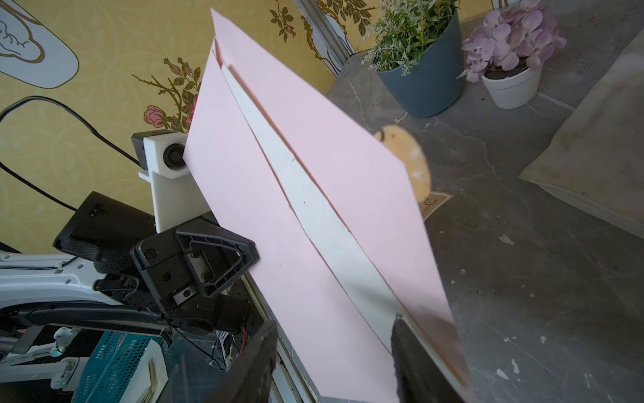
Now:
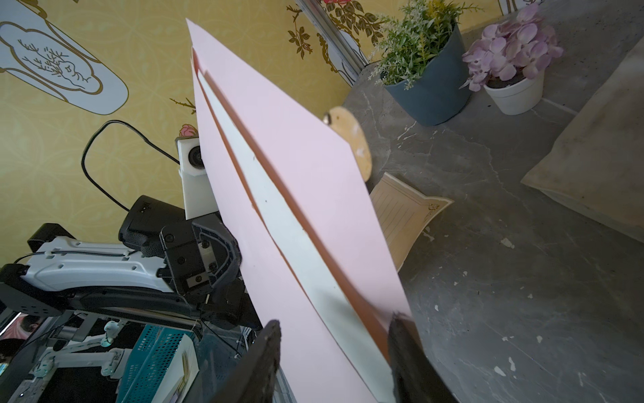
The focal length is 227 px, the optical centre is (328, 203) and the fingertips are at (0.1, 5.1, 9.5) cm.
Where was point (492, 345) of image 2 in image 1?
[494, 346]
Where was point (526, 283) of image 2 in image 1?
[527, 281]
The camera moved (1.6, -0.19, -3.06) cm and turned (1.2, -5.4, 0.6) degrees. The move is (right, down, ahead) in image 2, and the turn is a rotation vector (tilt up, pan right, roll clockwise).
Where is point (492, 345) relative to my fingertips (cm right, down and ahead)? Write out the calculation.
Same point in image 1: (494, 346)
Lens distortion: small
Corrected for the turn = (494, 346) rotated by (-1.2, 5.4, -0.6) degrees = (534, 363)
Parallax in x = 534 - 492 = 42 px
Pixels from centre = 534 - 328 = 206 px
Depth = (focal length × move right - pixels from centre × move ahead) / parallax = (227 × 1.6 - 206 × (-3.06)) / 42 = (363.2 - (-630.36)) / 42 = 993.56 / 42 = 23.7 cm
Right of the camera ≈ 17.1 cm
Down from the camera ≈ 13.9 cm
From the fingertips = (right, down, depth) - fingertips = (17.1, 13.9, 23.7) - (0.1, 5.1, 9.5) = (17.0, 8.8, 14.2) cm
Between the fingers? no
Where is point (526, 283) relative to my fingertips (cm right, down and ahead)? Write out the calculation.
Same point in image 1: (527, 281)
Lens distortion: small
Corrected for the turn = (527, 281) rotated by (-1.2, 5.4, -0.6) degrees = (571, 292)
Parallax in x = 571 - 526 = 45 px
Pixels from centre = 571 - 328 = 243 px
Depth = (focal length × move right - pixels from centre × move ahead) / parallax = (227 × 1.6 - 243 × (-3.06)) / 45 = (363.2 - (-743.58)) / 45 = 1106.78 / 45 = 24.6 cm
Right of the camera ≈ 21.4 cm
Down from the camera ≈ 8.2 cm
From the fingertips = (right, down, depth) - fingertips = (21.4, 8.2, 24.6) - (0.1, 5.1, 9.5) = (21.3, 3.1, 15.1) cm
Between the fingers? no
